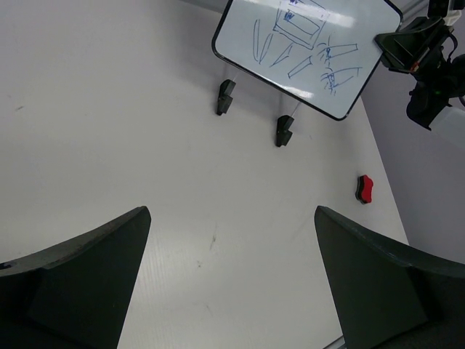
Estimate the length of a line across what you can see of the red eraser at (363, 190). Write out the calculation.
True size ≈ 7.6 cm
Edges: (363, 203), (365, 174)
Apparent size = √((365 - 363)² + (203 - 174)²) = 29 px
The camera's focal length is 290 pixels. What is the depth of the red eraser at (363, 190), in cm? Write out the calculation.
Distance = focal length × true size / apparent size = 290 × 7.6 / 29 = 76.0 cm
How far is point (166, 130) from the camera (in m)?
0.460
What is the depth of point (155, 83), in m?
0.472
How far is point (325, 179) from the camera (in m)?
0.654
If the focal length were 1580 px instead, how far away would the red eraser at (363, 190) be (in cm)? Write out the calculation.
Distance = focal length × true size / apparent size = 1580 × 7.6 / 29 = 414.1 cm
